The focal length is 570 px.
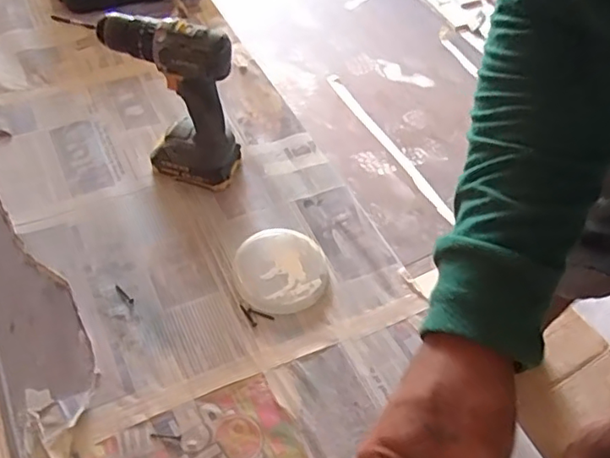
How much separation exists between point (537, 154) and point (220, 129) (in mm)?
492

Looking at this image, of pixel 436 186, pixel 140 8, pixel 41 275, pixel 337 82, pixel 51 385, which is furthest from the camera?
pixel 337 82

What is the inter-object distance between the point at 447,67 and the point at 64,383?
191.8 centimetres

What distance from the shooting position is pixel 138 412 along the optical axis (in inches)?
23.52

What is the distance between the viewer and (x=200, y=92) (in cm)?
72.3

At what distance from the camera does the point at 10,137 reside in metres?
0.826

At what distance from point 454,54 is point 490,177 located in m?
2.044

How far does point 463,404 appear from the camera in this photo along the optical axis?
11.58 inches

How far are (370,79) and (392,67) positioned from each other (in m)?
0.122

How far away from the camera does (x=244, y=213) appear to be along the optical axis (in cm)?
77.5

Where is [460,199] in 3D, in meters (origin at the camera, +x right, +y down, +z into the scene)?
(0.096, -0.018, 0.365)

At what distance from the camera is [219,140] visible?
0.768 m

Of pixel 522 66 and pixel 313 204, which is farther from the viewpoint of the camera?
pixel 313 204

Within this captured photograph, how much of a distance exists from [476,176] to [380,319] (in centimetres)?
37.5

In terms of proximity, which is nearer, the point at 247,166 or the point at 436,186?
the point at 247,166

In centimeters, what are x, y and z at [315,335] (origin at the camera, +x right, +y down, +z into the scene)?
(1.2, 12.7, 67.5)

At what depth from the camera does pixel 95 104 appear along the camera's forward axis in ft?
2.919

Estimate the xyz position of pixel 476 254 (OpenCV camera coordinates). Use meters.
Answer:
(0.096, 0.015, 0.328)

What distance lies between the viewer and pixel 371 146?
193.7 cm

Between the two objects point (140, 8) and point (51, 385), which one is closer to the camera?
point (51, 385)

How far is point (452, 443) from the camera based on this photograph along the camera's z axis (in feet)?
0.934

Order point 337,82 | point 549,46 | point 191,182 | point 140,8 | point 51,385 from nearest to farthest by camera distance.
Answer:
point 549,46, point 51,385, point 191,182, point 140,8, point 337,82

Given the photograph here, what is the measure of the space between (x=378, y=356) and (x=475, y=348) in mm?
365
